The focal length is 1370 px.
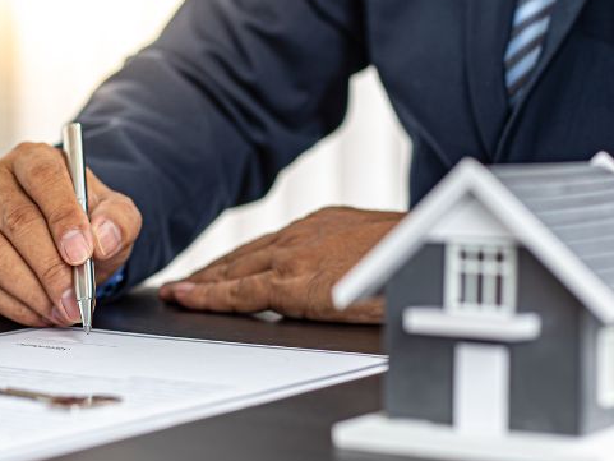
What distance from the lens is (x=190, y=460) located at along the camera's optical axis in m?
0.60

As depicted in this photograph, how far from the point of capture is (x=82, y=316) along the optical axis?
3.49ft

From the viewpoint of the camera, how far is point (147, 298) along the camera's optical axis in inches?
53.1

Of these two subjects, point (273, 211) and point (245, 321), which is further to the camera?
point (273, 211)

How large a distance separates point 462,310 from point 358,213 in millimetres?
710

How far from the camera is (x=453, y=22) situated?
150 cm

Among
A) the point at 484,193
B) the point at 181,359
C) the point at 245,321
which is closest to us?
the point at 484,193

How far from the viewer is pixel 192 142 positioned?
61.5 inches

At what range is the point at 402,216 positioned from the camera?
1249 millimetres

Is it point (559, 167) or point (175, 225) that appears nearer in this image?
point (559, 167)

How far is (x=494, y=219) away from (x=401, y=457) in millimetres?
113

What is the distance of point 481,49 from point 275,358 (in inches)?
25.3

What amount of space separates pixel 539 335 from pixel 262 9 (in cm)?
117

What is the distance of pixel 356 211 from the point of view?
1308 mm

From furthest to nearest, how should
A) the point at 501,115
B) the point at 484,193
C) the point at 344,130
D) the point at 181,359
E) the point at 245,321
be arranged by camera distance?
the point at 344,130
the point at 501,115
the point at 245,321
the point at 181,359
the point at 484,193

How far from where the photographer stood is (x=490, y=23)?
1447 mm

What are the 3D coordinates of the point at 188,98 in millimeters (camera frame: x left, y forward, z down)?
(140, 1602, -155)

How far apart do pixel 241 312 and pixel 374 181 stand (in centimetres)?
169

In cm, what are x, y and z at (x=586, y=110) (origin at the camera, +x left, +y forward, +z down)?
(-28, 140, -12)

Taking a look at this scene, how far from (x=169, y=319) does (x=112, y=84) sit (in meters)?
0.50

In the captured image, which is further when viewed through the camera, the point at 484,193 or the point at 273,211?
the point at 273,211

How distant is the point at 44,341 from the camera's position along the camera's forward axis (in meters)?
1.00

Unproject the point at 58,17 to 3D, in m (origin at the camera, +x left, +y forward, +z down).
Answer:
(0.62, 3.39, -0.53)
